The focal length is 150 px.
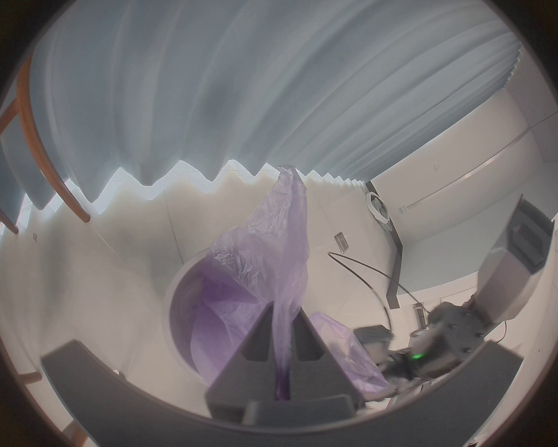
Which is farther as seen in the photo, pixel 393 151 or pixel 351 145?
pixel 393 151

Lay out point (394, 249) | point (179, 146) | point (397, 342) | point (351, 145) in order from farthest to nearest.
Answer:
point (394, 249) → point (397, 342) → point (351, 145) → point (179, 146)

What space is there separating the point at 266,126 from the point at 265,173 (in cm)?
27.8

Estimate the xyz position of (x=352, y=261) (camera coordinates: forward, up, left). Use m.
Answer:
(0.853, -0.230, -0.452)

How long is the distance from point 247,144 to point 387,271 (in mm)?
1461

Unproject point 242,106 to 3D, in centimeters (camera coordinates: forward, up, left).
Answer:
(26.7, 25.1, 7.7)

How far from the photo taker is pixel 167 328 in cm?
13.2

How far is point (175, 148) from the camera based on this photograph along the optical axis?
34.2 centimetres

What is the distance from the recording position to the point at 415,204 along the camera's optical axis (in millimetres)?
1349

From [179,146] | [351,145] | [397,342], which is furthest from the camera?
[397,342]

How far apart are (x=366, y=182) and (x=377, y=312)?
140.5cm

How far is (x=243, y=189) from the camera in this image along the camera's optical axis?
0.59m

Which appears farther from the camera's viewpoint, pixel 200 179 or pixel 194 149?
pixel 200 179

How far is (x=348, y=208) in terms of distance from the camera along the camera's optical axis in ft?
3.60

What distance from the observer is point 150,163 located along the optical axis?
289 mm

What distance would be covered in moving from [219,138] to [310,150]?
15.68 inches

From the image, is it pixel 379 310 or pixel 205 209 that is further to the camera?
pixel 379 310

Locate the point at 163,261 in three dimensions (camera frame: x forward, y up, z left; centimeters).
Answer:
(33.3, -10.0, 30.7)

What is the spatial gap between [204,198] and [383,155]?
4.219 ft

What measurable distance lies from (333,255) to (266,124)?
67.7 cm

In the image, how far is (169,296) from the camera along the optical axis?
15.1cm

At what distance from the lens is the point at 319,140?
0.56 m

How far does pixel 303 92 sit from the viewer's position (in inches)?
13.23
